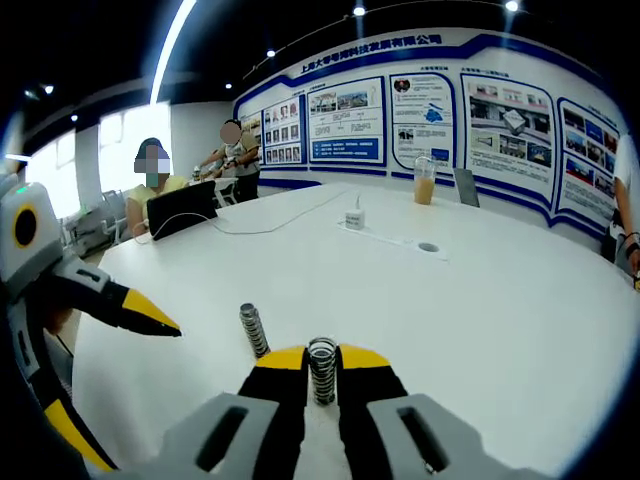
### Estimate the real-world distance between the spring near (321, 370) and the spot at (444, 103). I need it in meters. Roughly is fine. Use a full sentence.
The actual distance between the spring near (321, 370) and the spot at (444, 103) is close to 2.2 m.

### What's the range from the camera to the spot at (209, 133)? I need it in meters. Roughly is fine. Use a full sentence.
The image puts the spot at (209, 133) at a depth of 3.7 m.

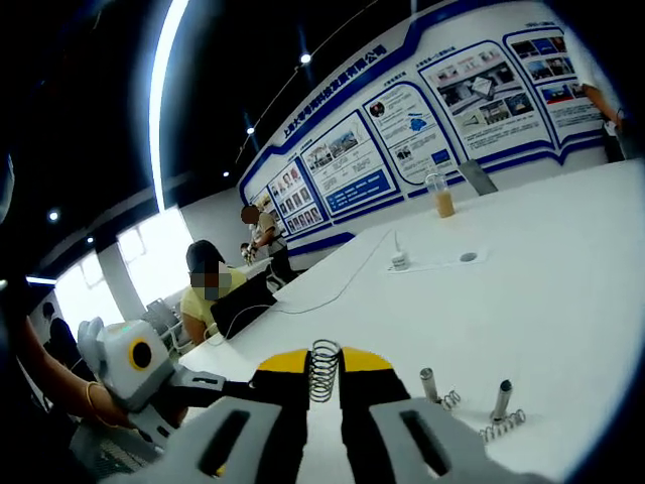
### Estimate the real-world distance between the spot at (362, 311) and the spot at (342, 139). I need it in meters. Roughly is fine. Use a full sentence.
The actual distance between the spot at (362, 311) and the spot at (342, 139) is close to 2.4 m.

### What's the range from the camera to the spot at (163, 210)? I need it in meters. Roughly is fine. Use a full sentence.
The image puts the spot at (163, 210) at a depth of 3.3 m.

